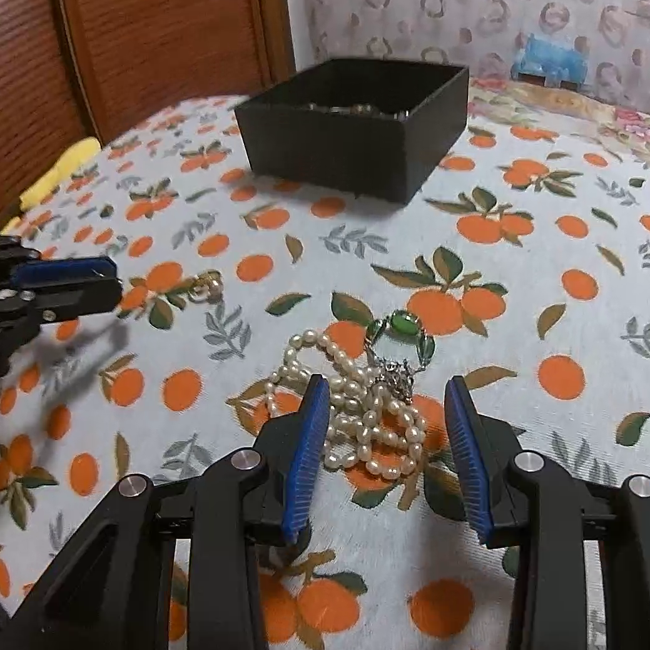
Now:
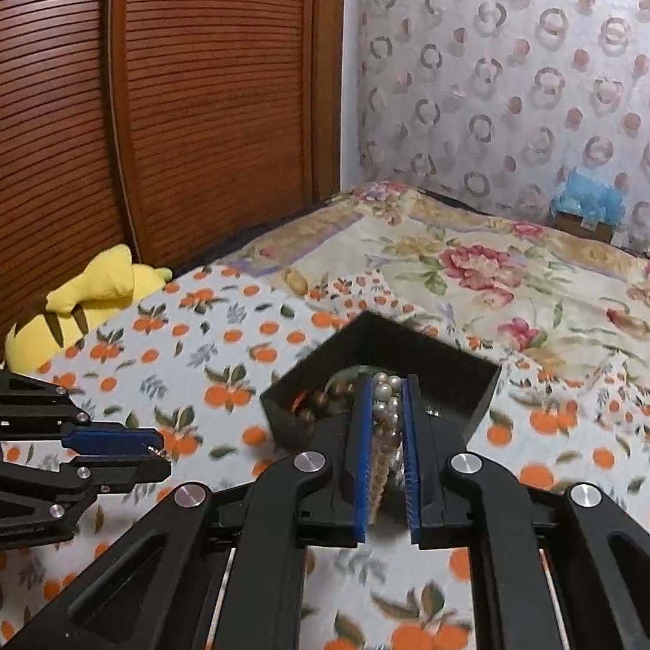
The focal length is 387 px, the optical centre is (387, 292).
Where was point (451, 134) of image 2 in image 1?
[403, 15]
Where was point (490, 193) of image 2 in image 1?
hidden
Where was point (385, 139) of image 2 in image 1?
[337, 30]
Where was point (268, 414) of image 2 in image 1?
[243, 125]
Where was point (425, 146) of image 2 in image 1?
[378, 30]
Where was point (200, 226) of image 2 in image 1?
hidden
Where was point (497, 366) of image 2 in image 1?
[464, 66]
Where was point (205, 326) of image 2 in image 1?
[178, 132]
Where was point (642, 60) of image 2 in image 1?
out of view
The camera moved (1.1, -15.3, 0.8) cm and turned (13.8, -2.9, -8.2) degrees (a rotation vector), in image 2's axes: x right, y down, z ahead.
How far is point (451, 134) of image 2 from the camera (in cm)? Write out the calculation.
Match in image 1: (403, 15)
Lens distortion: too large to triangulate
Estimated depth ≈ 199.5 cm
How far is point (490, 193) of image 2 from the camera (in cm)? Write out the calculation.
Match in image 1: hidden, so can't triangulate
Estimated depth ≈ 204.5 cm
